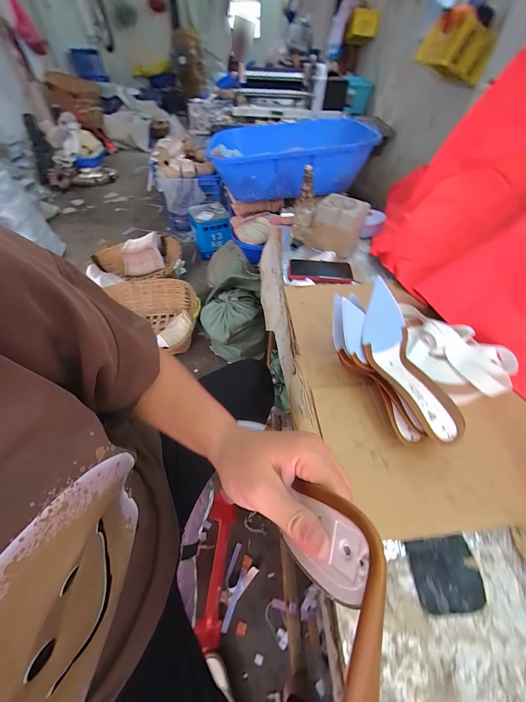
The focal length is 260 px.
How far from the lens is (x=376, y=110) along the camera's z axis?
170.3 cm

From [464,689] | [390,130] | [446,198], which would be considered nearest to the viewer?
[464,689]

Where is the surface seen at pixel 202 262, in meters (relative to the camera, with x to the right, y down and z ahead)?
(-0.466, -0.685, 2.011)

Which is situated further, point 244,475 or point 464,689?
point 464,689

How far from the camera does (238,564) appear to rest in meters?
0.859

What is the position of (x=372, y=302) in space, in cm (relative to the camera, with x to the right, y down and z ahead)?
(17.3, -7.6, 41.0)

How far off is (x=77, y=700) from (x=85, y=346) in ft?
0.939

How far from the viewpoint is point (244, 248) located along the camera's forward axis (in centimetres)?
108.0

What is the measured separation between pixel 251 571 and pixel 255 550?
2.21 inches

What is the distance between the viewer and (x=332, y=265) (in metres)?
0.687

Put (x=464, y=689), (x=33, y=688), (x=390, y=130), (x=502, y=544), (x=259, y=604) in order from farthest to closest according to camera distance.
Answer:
(x=390, y=130), (x=259, y=604), (x=502, y=544), (x=464, y=689), (x=33, y=688)

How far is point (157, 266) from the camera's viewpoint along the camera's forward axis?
194.7 cm

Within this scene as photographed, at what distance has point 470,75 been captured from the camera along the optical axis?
38.21 inches

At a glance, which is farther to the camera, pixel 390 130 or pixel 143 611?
pixel 390 130

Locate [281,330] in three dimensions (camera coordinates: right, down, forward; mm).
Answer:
(48, -54, 677)

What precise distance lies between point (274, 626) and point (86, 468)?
956 mm

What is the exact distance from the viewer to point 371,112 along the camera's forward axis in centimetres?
170.4

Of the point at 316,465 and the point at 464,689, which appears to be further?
the point at 464,689

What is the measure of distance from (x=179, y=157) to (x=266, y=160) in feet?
5.767

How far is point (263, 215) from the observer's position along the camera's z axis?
1.052 metres

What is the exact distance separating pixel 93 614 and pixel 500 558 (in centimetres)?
44.1

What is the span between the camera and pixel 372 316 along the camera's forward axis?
1.369 feet

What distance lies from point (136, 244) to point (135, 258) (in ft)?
0.322
